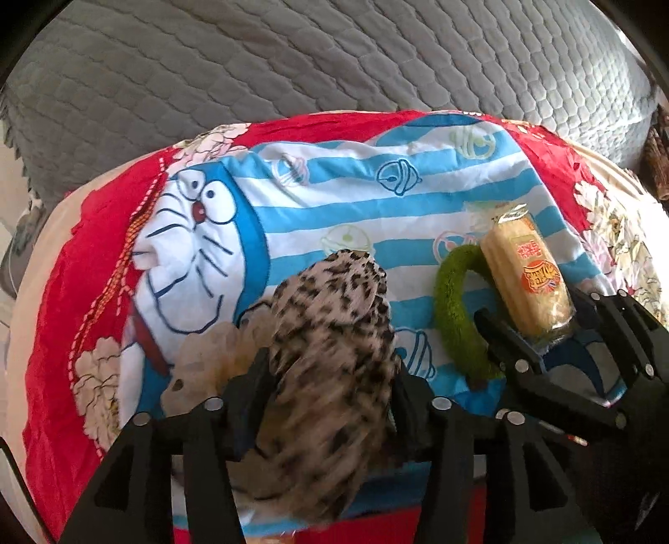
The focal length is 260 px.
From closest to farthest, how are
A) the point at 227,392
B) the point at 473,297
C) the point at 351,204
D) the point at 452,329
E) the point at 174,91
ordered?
the point at 227,392
the point at 452,329
the point at 473,297
the point at 351,204
the point at 174,91

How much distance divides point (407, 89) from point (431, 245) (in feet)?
1.056

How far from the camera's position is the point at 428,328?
14.7cm

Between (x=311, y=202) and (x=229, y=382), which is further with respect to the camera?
(x=311, y=202)

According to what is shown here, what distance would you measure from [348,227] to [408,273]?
5.7cm

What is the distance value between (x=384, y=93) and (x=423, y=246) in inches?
12.30

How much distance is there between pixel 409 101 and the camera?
1.083 feet

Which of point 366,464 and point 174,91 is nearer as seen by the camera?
point 366,464

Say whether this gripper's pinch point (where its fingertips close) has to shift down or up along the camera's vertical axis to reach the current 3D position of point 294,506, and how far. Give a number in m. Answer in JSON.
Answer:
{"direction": "down", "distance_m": 0.042}

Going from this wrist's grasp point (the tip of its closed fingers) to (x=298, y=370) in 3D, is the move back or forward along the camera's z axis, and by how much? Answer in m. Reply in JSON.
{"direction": "back", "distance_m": 0.039}

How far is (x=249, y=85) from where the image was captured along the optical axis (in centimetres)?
28.2

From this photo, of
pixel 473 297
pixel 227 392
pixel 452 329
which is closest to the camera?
pixel 227 392

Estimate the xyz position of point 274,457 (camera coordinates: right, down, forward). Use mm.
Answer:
(-20, 61, 76)

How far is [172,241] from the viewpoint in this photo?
141mm

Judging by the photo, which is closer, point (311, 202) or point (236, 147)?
point (311, 202)

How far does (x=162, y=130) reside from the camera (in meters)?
0.295

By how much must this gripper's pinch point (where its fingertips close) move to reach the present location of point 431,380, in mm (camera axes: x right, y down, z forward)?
(58, 19, 4)

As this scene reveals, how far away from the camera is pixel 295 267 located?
0.176 meters

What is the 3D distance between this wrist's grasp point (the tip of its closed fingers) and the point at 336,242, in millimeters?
85

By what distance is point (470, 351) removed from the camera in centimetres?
12.2

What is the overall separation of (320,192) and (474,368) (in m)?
0.164

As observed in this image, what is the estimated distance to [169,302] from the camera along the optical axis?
0.430ft

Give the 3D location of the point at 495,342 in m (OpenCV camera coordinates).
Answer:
(0.086, 0.029, 0.113)

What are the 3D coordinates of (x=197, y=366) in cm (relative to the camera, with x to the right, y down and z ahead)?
(-6.4, 3.9, 10.9)

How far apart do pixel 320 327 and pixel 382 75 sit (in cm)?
39.9

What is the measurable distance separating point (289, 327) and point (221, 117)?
1.252ft

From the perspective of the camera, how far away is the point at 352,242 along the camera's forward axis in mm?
181
